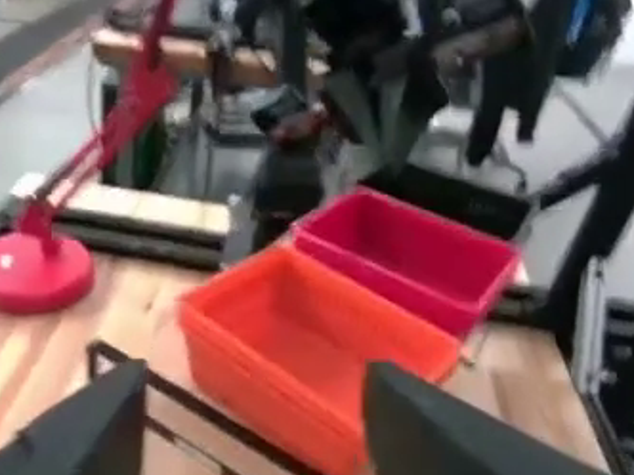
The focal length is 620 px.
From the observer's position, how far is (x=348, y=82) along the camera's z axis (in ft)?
1.49

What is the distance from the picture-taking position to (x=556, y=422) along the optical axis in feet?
2.27

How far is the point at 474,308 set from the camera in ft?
1.48

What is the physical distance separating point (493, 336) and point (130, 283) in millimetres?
458

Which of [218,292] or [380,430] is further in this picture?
[218,292]

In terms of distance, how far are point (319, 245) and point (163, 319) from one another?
295 mm

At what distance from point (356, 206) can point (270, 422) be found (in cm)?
25.6

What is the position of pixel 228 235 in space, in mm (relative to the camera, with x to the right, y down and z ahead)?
(-122, -3, 838)

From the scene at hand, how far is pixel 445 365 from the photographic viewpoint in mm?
395

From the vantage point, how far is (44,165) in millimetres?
2814

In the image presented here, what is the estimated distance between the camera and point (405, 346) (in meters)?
0.43

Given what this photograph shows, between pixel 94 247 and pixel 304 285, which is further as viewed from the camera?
pixel 94 247

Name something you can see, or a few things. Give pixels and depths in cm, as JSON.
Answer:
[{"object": "baskets", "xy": [329, 348], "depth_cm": 47.4}]

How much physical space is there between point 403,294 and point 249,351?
0.14 metres

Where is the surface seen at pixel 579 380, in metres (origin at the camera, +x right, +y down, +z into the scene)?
(0.294, 0.165, 0.752)

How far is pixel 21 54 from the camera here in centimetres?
404.8

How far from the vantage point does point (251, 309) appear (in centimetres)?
45.7
